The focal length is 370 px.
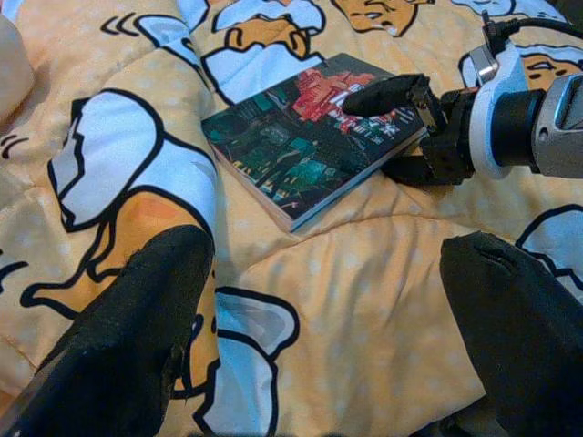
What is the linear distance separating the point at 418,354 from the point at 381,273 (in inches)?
2.89

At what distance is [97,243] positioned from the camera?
27.4cm

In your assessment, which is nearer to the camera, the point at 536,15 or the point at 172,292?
the point at 172,292

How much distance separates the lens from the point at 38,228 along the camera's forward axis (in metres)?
0.274

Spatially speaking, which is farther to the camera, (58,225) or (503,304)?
(58,225)

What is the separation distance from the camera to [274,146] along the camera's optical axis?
32.6 cm

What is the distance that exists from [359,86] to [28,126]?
301mm

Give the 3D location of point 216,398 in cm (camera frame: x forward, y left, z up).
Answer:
(23.5, 4.9, -11.3)

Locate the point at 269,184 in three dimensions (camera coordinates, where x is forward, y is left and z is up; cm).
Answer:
(30.1, 2.0, 2.9)

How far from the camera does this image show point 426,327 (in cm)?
29.5

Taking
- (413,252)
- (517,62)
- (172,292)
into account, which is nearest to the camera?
(172,292)

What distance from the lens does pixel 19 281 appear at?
236 mm

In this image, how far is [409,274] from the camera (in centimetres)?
29.2

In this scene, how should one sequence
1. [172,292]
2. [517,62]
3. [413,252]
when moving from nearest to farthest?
[172,292], [517,62], [413,252]

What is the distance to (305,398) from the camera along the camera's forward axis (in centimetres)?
27.2

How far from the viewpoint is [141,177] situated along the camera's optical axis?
0.867 feet

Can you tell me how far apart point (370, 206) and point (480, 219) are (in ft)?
0.304

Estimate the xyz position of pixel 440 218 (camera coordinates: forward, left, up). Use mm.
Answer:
(307, -121, 2)

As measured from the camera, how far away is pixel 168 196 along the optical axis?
0.259 m

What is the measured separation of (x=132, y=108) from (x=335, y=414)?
28.2 centimetres

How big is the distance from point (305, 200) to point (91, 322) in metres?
0.238

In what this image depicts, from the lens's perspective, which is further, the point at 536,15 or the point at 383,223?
the point at 536,15

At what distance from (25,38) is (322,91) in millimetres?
290
